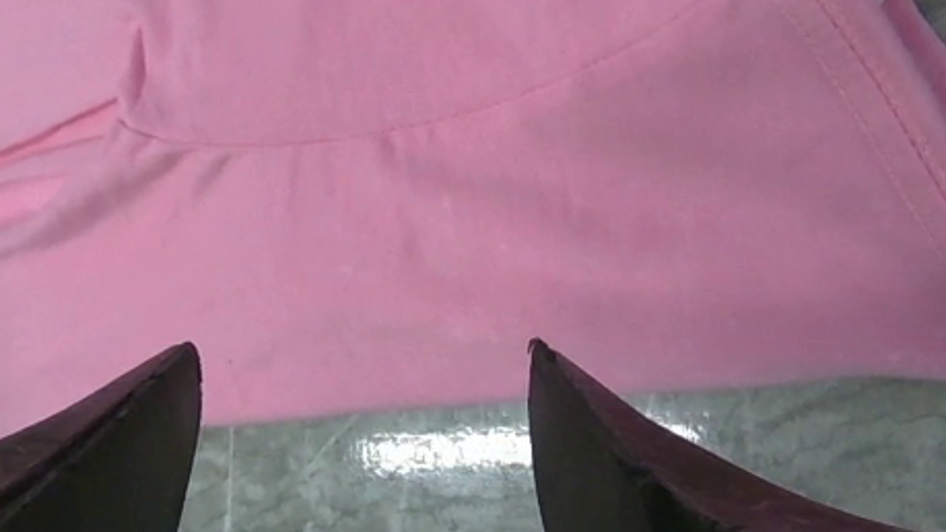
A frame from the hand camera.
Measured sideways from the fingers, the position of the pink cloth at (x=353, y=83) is 6 millimetres left.
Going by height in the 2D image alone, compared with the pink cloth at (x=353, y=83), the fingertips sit lower.
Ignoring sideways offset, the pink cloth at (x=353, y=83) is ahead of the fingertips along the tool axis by 112 millimetres.
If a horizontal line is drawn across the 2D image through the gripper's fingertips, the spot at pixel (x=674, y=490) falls below it.
